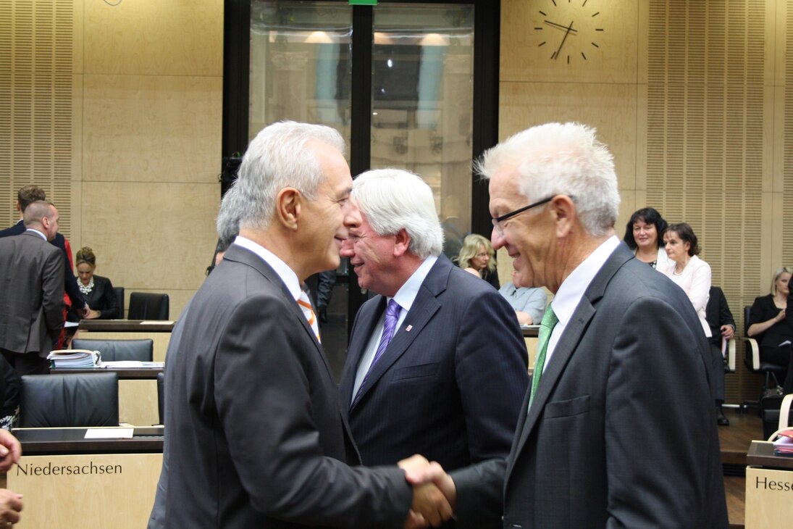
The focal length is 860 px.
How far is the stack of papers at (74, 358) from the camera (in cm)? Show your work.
Edges: (48, 358), (101, 358)
Physical size: about 33.1 cm
Size in the image = 101 - 48 = 53 px
Distance = focal length * physical size / size in the image = 860 * 33.1 / 53 = 537.1 cm
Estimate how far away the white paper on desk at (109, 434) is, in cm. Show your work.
Edges: (85, 433), (133, 432)
Physical size: about 21.6 cm
Size in the image = sqrt((133 - 85)^2 + (433 - 432)^2) = 48 px
Distance = focal length * physical size / size in the image = 860 * 21.6 / 48 = 387.0 cm
